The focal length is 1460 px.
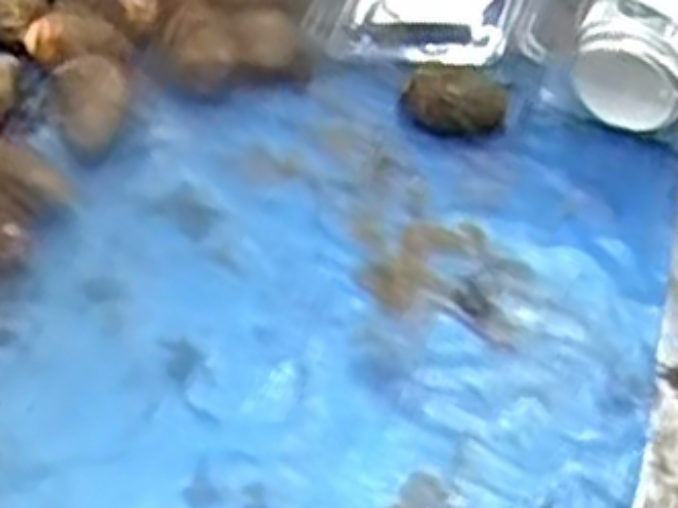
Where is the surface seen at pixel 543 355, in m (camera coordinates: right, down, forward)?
(0.101, 0.050, 0.719)

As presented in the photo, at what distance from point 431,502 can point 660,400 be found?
0.12 meters

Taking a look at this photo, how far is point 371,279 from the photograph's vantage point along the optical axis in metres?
0.75

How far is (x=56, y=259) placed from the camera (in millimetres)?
752

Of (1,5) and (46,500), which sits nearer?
(46,500)

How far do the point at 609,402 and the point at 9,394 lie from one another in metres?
0.28

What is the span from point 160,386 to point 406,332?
4.84 inches

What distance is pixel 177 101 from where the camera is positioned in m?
0.82

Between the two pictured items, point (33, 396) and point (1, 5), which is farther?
point (1, 5)

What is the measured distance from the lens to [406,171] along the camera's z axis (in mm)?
803

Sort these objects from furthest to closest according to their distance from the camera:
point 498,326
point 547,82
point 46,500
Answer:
point 547,82
point 498,326
point 46,500

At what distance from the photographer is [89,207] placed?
77.4cm

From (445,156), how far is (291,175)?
86mm

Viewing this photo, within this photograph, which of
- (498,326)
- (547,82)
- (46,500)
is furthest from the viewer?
(547,82)

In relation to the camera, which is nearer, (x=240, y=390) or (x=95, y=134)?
(x=240, y=390)

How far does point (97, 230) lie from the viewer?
0.77 metres

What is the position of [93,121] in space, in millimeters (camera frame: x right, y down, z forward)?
(-133, -72, 794)

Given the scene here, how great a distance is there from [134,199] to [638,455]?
295 millimetres

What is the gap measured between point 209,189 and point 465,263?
0.14 meters

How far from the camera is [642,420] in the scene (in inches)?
27.30

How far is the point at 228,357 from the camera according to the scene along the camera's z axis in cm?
71.5

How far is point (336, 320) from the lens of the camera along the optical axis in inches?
28.74

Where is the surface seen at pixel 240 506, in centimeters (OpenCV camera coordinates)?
(-4.4, 11.2, 66.2)
